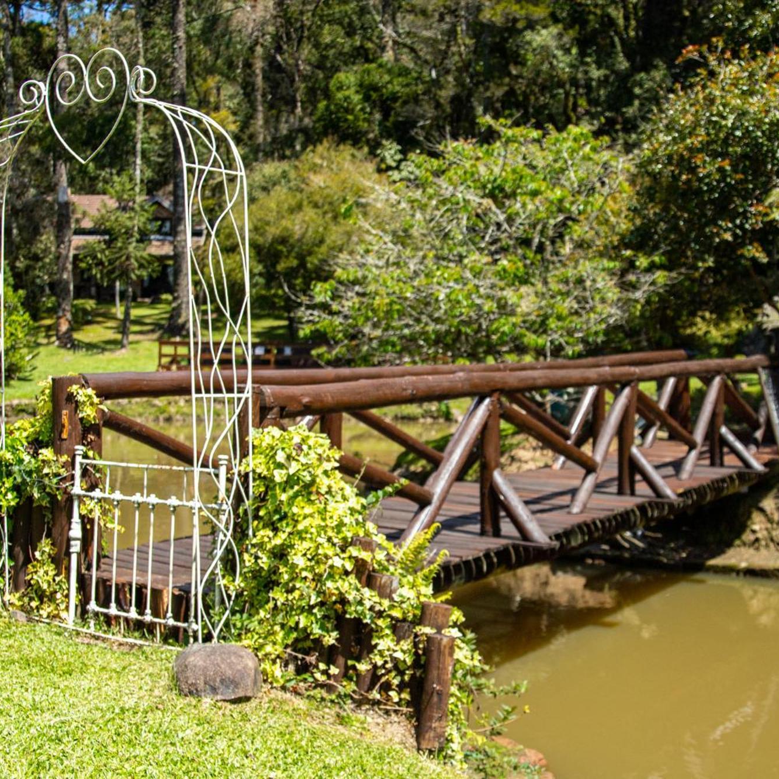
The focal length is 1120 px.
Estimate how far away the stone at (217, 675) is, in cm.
497.3
